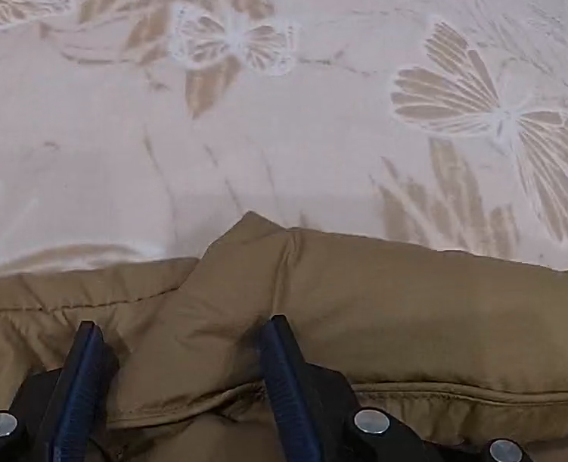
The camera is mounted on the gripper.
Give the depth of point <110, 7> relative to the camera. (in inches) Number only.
8.6
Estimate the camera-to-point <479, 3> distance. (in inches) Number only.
12.5
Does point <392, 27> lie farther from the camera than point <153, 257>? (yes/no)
yes
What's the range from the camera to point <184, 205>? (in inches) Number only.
6.3
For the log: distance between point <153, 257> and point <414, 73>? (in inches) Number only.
6.8
